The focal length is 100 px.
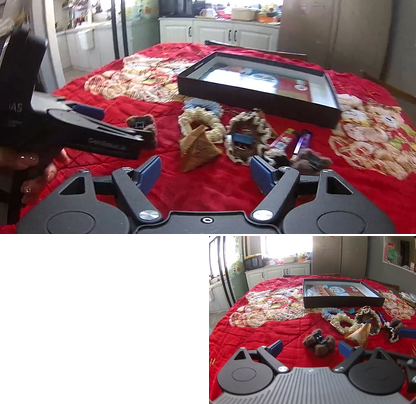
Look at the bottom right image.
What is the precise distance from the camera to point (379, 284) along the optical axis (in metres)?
0.59

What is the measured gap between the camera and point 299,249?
1727 mm

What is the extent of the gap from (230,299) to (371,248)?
105.01 inches

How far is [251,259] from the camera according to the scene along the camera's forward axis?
4.543 ft

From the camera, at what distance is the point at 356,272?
1.36 meters

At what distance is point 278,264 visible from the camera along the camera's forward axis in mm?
1542

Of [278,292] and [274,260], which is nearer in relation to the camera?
[278,292]

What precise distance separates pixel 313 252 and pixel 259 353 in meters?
1.48

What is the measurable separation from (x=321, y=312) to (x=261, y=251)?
7.659 ft

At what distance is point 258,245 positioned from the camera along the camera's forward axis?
4.910 ft

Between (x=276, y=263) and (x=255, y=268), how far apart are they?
45.5 centimetres

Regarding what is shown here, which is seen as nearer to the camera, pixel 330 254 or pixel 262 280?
pixel 330 254

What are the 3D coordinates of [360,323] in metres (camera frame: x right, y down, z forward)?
(0.129, 0.015, 0.231)

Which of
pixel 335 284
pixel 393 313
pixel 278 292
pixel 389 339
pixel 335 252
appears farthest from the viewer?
pixel 335 252

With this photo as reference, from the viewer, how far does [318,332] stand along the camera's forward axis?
0.602 ft

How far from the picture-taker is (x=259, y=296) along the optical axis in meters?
0.40

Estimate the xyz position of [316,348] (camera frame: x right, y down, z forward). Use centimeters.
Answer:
(0.8, 5.1, 15.7)

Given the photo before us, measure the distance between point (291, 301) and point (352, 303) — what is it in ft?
0.71

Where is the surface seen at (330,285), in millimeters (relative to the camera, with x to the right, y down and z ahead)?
(95, -164, 462)

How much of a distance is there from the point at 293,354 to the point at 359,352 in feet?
0.42

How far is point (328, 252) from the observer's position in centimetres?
117.2

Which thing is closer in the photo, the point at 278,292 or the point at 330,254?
the point at 278,292

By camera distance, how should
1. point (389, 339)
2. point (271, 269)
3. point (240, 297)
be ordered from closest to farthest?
point (389, 339)
point (271, 269)
point (240, 297)
